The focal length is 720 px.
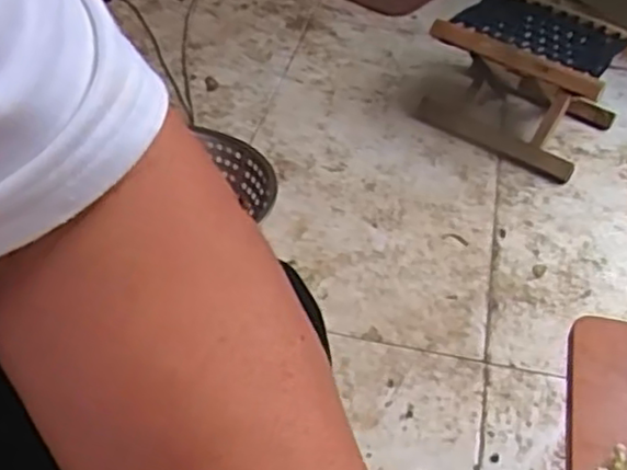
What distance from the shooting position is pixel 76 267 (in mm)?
228

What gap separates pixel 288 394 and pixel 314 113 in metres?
1.002

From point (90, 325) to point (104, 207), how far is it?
0.038 m

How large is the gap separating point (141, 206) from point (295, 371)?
0.073m

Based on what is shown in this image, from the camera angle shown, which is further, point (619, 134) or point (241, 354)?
point (619, 134)

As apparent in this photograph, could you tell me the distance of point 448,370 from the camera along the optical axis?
843mm

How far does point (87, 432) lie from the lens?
0.226 metres

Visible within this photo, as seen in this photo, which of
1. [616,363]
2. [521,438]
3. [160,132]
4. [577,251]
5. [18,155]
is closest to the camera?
[18,155]

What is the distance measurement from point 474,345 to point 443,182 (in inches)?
11.85

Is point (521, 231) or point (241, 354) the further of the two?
point (521, 231)

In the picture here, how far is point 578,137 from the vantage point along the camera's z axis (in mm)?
1158

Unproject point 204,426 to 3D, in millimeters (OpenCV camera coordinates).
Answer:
(-31, 55, 207)

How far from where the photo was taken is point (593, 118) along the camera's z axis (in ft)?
3.830

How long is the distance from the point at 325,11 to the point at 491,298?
78.0 cm

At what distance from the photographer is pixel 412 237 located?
0.995 m

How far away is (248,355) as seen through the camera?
21.9cm

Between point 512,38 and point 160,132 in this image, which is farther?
point 512,38

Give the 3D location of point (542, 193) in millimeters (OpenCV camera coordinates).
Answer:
(347, -64, 1067)

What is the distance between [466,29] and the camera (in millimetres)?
1064

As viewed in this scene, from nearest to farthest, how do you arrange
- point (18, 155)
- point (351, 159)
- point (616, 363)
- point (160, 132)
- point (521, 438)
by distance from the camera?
point (18, 155) → point (160, 132) → point (616, 363) → point (521, 438) → point (351, 159)

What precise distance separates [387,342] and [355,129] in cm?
43.3

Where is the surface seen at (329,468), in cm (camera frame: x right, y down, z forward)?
(0.5, 6.7, 20.6)

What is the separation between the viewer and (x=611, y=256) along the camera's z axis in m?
0.972
